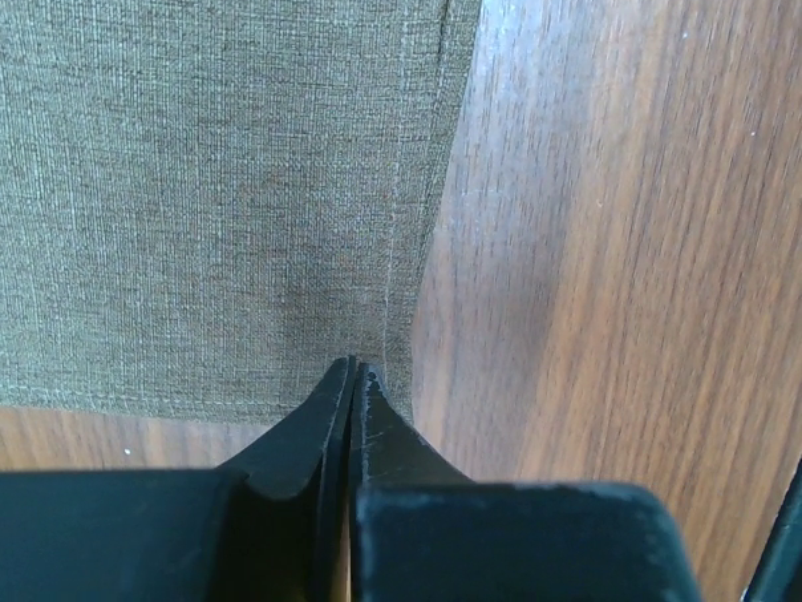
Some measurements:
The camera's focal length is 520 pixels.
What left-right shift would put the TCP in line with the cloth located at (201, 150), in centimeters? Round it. 4 cm left
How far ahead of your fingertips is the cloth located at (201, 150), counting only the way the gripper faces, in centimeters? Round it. Around 4 cm
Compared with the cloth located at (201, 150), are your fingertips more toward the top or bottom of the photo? Bottom
